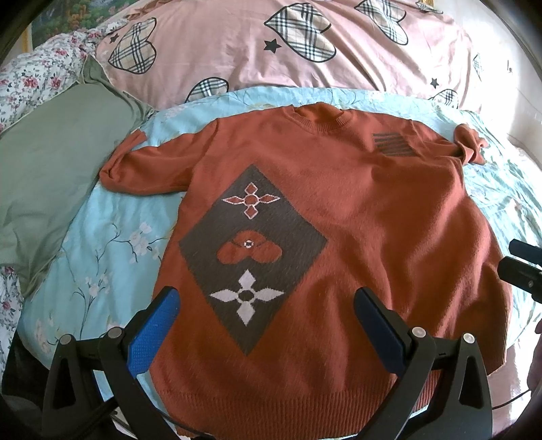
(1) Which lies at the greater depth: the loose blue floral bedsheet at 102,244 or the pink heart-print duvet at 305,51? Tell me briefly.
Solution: The pink heart-print duvet, I'd say.
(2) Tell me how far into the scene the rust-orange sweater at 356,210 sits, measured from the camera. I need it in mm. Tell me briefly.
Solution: Roughly 261 mm from the viewpoint.
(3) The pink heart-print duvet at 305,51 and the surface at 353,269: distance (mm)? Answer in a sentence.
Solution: My estimate is 546 mm.
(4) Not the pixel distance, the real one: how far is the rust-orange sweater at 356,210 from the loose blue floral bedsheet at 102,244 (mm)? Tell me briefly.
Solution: Somewhere around 385 mm.
